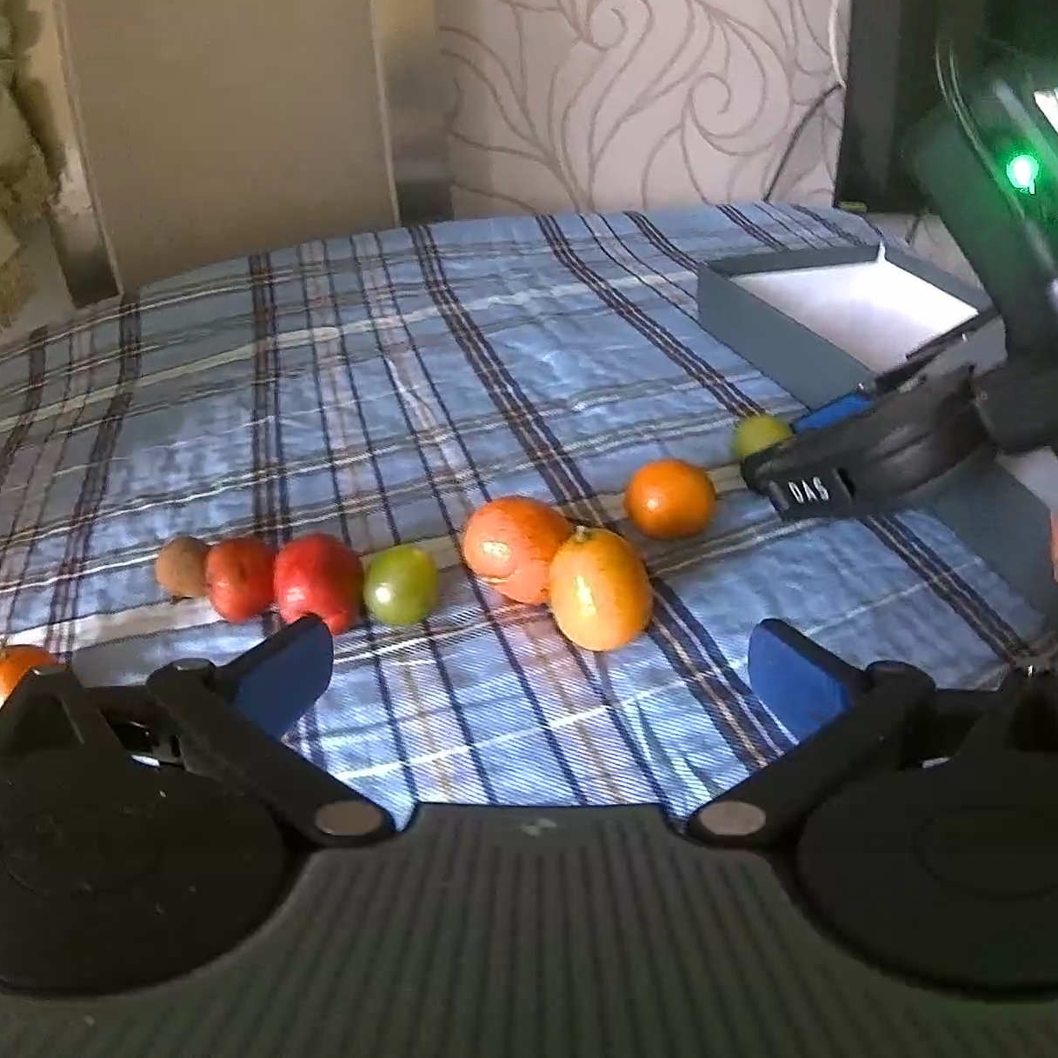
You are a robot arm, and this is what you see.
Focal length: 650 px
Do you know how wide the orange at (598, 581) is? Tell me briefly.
Something like 3.1 centimetres.
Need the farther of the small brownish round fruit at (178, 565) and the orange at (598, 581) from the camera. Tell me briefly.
The small brownish round fruit is further away.
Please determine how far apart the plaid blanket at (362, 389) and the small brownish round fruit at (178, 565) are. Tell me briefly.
About 15.4 centimetres.
